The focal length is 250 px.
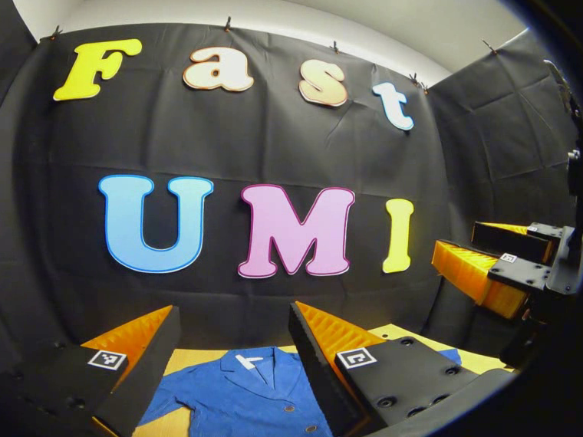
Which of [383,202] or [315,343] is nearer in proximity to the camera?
[315,343]

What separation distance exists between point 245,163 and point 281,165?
10.8 centimetres

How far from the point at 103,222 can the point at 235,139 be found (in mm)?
467

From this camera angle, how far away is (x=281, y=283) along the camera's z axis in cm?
71.9

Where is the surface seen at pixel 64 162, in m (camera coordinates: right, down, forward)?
(-0.645, -0.178, 0.463)

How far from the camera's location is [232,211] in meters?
0.658

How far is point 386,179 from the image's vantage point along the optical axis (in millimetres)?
834

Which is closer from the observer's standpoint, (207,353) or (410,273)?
(207,353)

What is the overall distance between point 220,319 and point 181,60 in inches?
37.13

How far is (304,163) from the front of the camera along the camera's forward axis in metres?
0.729

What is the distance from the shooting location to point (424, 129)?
36.53 inches

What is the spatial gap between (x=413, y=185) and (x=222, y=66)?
33.15 inches

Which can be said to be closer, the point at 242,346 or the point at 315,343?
the point at 315,343

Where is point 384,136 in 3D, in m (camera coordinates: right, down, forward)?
(0.371, -0.335, 0.844)

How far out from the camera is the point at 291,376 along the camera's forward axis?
1.795 ft

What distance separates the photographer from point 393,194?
0.842 metres

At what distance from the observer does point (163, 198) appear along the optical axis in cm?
58.9

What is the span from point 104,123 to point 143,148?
6.45 inches

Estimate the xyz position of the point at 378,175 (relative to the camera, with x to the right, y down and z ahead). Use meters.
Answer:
(0.316, -0.165, 0.826)

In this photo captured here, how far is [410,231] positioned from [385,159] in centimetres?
31.7

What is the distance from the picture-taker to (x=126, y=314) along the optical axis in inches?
22.37

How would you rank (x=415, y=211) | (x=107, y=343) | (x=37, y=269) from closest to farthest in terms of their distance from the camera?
1. (x=107, y=343)
2. (x=37, y=269)
3. (x=415, y=211)

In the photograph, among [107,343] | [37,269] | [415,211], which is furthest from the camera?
[415,211]
